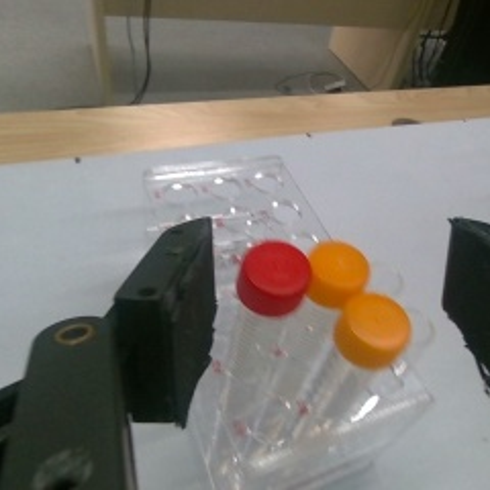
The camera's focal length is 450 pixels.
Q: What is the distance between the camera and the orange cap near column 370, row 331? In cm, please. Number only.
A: 12.5
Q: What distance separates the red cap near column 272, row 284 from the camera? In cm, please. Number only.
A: 12.1
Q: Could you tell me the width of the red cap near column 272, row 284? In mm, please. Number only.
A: 20
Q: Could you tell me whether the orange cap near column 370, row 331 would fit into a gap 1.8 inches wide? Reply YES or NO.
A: YES.
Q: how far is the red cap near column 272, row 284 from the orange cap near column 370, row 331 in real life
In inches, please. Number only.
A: 1.2
